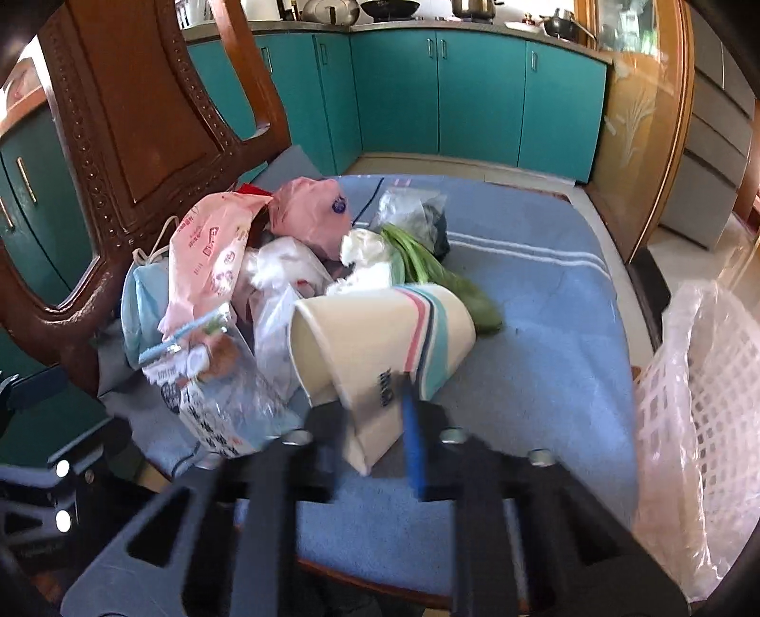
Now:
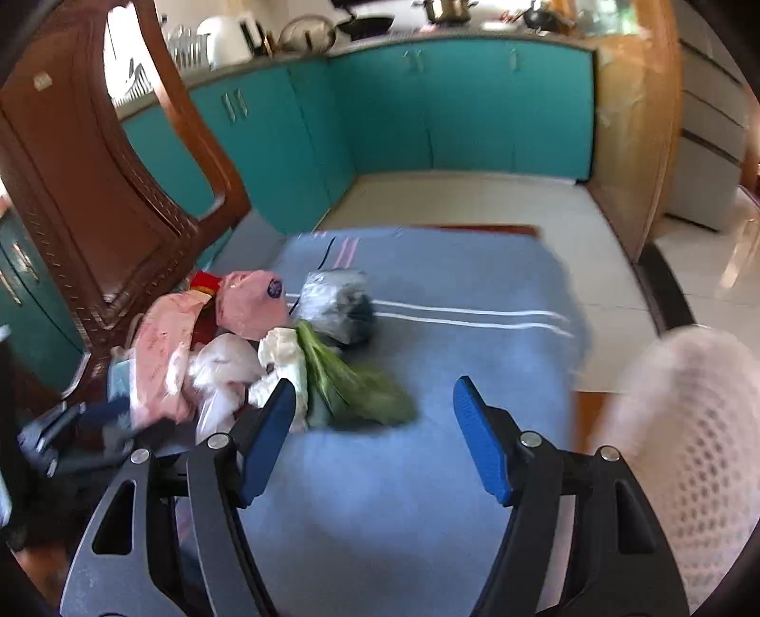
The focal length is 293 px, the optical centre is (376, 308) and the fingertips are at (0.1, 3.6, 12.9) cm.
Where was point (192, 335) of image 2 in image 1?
[248, 233]
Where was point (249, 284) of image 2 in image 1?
[320, 189]
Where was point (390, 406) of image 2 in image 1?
[485, 311]
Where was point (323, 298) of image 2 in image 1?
[408, 207]
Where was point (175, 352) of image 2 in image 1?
[228, 248]
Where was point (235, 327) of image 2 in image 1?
[300, 231]
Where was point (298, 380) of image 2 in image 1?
[392, 277]
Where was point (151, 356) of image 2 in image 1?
[193, 252]
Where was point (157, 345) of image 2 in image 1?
[201, 241]
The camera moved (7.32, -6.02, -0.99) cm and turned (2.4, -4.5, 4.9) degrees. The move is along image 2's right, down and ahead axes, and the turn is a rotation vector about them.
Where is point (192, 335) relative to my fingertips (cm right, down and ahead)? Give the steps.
Match in image 1: (248, 233)
Lens distortion: too large to triangulate
Depth by eye ~ 21.0 cm
Right of the camera ~ -15.5 cm
Down from the camera ~ 2.2 cm
From the fingertips = (right, down, depth) - fingertips = (-15.5, 2.2, 21.0) - (0.1, 3.6, 12.9) = (-15.6, -1.4, 8.1) cm
Is that point where the fingertips would close? no
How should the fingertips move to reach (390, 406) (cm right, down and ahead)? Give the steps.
Match in image 1: (485, 311)
Lens distortion: small
With the camera's turn undone = (485, 311) rotated by (-2.4, 4.5, -4.9) degrees = (512, 313)
Shift in x = 512 - 390 = 122 px
Pixels from centre = 512 - 376 = 136 px
Depth = (focal length * move right - pixels from centre * move ahead) / shift = (293 * 7.32 - 136 * (-0.99)) / 122 = (2144.76 - (-134.64)) / 122 = 2279.4 / 122 = 18.7 cm
Right of the camera ~ 0.9 cm
Down from the camera ~ 6.6 cm
From the fingertips = (right, down, depth) - fingertips = (0.9, 6.6, 18.7) - (0.1, 3.6, 12.9) = (0.8, 3.0, 5.8) cm
Is that point where the fingertips would close? no
